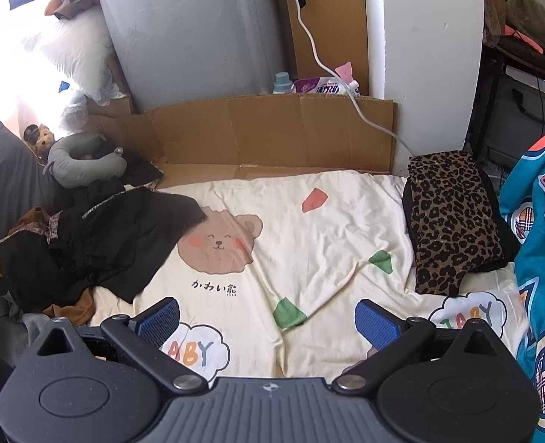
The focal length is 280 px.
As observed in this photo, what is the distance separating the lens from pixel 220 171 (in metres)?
0.86

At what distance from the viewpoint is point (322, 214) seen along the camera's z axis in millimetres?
644

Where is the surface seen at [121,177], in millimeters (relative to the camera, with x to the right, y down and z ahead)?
(-495, -150, 813)

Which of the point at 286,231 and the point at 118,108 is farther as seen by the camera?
the point at 118,108

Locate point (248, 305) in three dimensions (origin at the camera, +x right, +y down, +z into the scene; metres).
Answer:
(-0.047, 0.160, 0.517)

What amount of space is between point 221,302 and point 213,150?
20.22 inches

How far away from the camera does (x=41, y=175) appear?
0.66 metres

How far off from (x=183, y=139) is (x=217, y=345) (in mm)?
662

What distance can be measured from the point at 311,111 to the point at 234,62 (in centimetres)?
25.8

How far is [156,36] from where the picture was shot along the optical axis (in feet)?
2.05

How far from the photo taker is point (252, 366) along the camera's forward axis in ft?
1.40

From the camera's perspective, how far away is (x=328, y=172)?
2.385 ft

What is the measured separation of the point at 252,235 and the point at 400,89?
49.1 cm

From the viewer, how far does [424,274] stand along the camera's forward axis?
46.8 centimetres

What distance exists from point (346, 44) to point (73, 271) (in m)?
1.05

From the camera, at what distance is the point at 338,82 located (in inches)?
25.51

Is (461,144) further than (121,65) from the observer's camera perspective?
No

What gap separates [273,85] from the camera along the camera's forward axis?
2.568ft

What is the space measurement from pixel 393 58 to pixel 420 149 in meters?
0.25

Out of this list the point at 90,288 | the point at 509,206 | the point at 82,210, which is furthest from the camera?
the point at 82,210

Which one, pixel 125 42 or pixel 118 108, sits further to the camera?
pixel 118 108

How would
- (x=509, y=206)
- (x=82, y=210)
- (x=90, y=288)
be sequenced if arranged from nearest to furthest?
(x=509, y=206)
(x=90, y=288)
(x=82, y=210)

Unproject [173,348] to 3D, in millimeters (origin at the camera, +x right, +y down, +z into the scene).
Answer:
(-192, 242, 475)
